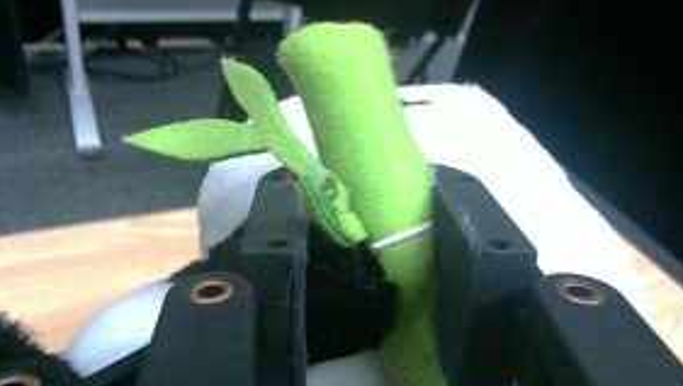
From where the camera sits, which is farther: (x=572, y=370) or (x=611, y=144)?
(x=611, y=144)

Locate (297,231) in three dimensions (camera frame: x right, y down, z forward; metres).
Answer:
(-0.007, 0.006, 0.081)

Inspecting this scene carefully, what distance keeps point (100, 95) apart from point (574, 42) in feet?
4.701

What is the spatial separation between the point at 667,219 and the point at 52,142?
1.569 meters

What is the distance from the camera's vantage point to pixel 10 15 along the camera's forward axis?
4.192 ft

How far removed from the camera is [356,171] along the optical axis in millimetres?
97

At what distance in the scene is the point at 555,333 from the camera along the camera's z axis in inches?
2.62

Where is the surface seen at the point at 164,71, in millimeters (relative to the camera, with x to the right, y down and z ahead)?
(-644, -440, 1868)

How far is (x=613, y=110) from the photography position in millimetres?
1290

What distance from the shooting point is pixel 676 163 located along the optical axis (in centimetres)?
113.6

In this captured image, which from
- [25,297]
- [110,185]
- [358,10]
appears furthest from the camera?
[110,185]

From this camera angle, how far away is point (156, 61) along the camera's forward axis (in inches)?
75.18

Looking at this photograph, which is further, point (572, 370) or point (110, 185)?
point (110, 185)

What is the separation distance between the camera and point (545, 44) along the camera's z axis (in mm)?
1487

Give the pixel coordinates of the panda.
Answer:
(482, 144)

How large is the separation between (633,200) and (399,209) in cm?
131.2

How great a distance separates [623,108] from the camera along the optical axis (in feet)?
4.139

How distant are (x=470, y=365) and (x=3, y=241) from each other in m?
0.428

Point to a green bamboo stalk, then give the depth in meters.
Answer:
[365,178], 0.097 meters
